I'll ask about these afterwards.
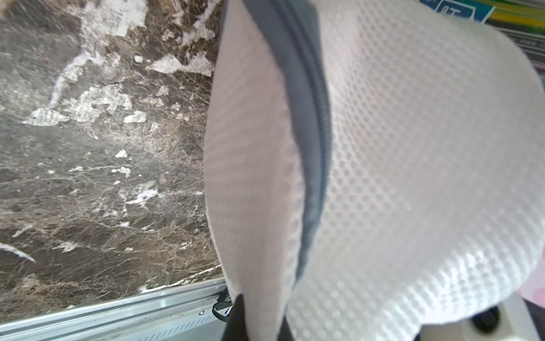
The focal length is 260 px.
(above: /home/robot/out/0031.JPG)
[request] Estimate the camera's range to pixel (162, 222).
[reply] The distance between the lens and pixel (162, 222) is 26.4 cm.
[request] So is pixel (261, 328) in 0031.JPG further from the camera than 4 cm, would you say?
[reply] yes
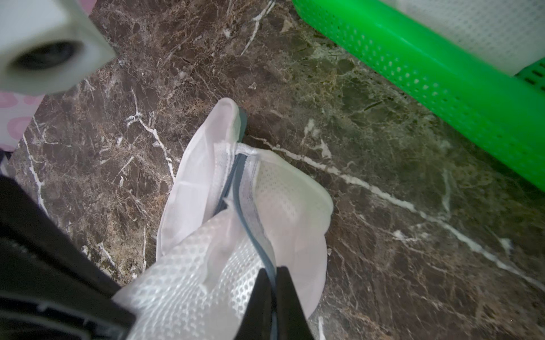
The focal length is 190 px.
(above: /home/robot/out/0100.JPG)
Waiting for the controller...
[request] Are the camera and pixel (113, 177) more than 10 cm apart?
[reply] yes
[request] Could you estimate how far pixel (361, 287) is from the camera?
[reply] Pixel (361, 287) sits 17.4 cm from the camera.
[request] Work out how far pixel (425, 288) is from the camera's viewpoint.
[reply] The distance from the camera to pixel (425, 288) is 15.9 cm.
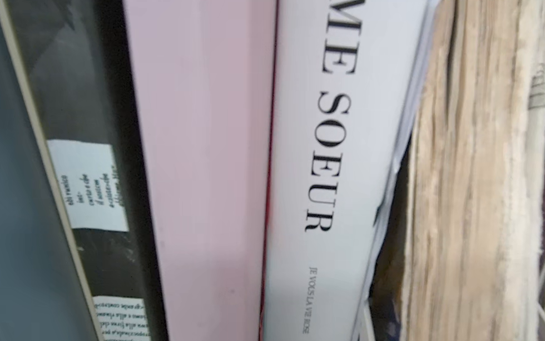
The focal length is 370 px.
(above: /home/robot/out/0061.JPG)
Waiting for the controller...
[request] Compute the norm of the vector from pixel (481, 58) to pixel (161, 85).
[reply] The distance of pixel (481, 58) from pixel (161, 85) is about 10.4 cm.
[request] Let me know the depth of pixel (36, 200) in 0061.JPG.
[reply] In camera coordinates, pixel (36, 200) in 0061.JPG has a depth of 14.2 cm.
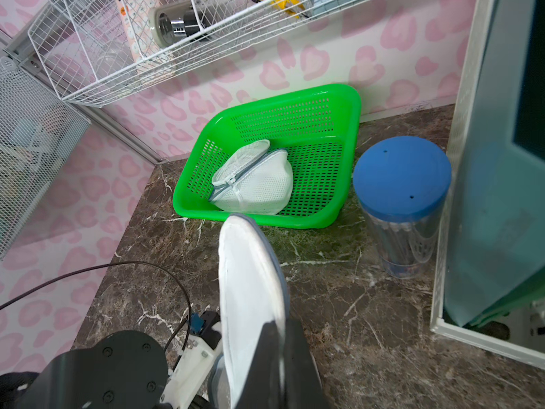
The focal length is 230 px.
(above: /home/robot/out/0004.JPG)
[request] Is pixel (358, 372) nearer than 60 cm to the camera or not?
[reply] yes
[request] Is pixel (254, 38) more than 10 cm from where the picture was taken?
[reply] yes
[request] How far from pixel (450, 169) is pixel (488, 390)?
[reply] The distance separating pixel (488, 390) and pixel (450, 169) is roughly 24.6 cm.
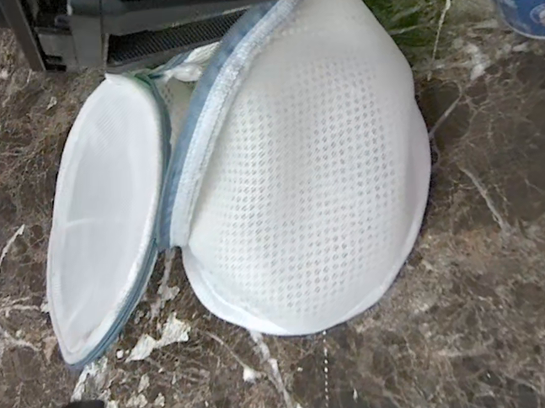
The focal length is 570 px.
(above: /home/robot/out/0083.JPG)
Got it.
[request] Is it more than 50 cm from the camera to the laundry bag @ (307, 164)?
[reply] no
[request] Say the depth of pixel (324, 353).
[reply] The camera sees pixel (324, 353) at a depth of 29.7 cm.
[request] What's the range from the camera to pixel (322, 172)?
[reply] From the lens, pixel (322, 172) is about 24.7 cm away.
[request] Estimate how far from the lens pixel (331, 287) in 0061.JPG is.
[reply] The image puts pixel (331, 287) in 0061.JPG at a depth of 15.3 cm.
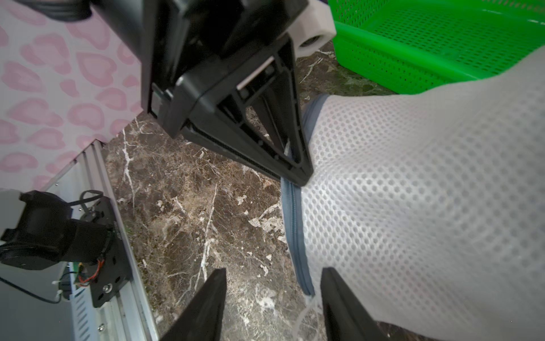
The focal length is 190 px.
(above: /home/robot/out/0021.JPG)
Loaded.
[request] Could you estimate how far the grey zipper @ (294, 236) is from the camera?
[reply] The camera is separated from the grey zipper @ (294, 236) by 12.7 cm.
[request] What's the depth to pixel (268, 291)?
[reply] From where the picture was taken, pixel (268, 291) is about 25.1 cm away.
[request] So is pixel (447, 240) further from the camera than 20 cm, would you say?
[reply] no
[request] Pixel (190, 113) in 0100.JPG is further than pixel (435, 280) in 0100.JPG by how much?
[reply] Subtracting the depth of pixel (435, 280) in 0100.JPG from that of pixel (190, 113) in 0100.JPG gives 9.6 cm.
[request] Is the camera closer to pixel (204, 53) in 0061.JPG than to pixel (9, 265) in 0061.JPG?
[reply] yes
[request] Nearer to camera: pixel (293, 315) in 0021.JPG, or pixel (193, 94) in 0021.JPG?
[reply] When pixel (293, 315) in 0021.JPG and pixel (193, 94) in 0021.JPG are compared by distance to the camera, the closer is pixel (193, 94) in 0021.JPG.
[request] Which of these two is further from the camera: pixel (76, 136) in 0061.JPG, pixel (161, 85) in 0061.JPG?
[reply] As for pixel (76, 136) in 0061.JPG and pixel (161, 85) in 0061.JPG, the farther away is pixel (76, 136) in 0061.JPG.
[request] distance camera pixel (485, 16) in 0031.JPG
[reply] Looking through the camera, pixel (485, 16) in 0031.JPG is about 24.9 cm away.
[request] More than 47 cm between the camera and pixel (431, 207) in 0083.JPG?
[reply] no
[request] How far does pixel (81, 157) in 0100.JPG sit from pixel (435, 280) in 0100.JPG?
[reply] The real-world distance between pixel (435, 280) in 0100.JPG and pixel (81, 157) in 0100.JPG is approximately 48.9 cm.
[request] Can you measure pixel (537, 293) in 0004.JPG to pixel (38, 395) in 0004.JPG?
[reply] From pixel (537, 293) in 0004.JPG to pixel (38, 395) in 0004.JPG it is 28.0 cm.
